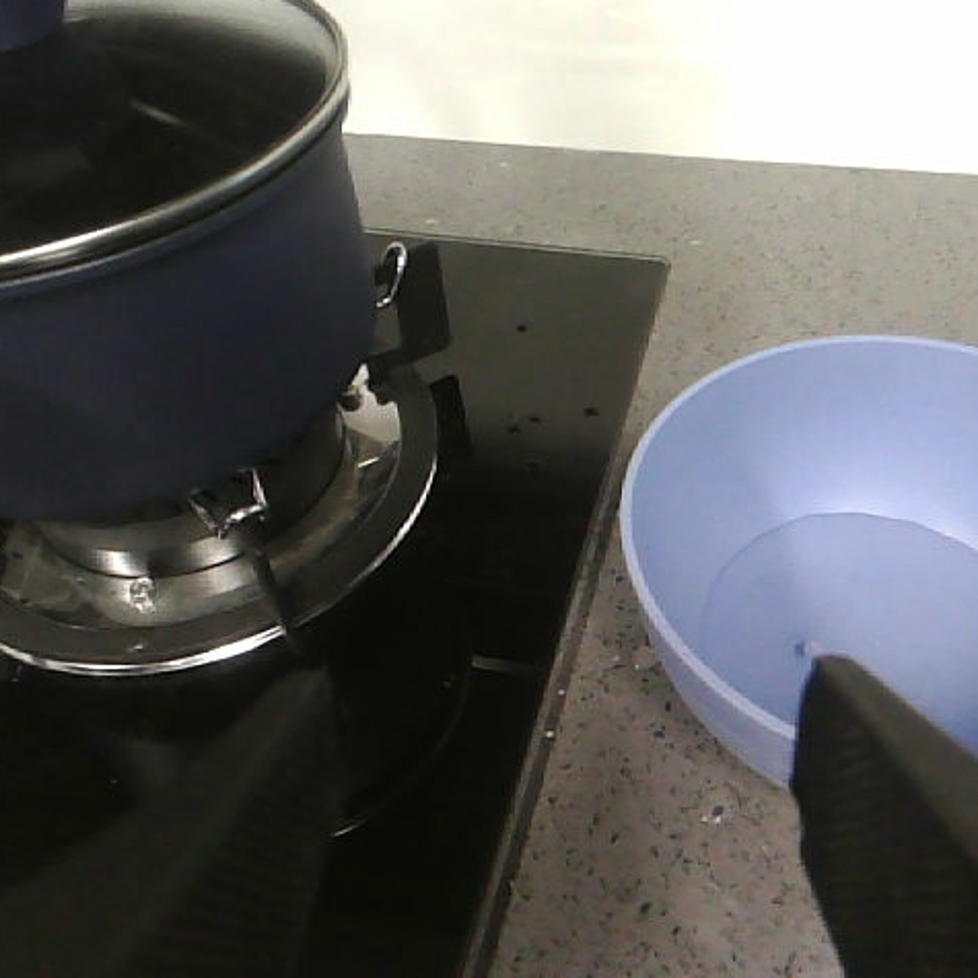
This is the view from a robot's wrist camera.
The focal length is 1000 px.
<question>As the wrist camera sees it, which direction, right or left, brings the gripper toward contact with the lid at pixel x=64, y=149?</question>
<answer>Left</answer>
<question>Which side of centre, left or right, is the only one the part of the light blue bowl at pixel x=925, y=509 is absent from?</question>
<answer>Left</answer>
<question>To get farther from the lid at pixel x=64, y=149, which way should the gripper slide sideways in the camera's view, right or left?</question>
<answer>Right</answer>
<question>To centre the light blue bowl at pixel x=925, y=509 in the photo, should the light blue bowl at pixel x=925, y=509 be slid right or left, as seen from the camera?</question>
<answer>Left</answer>
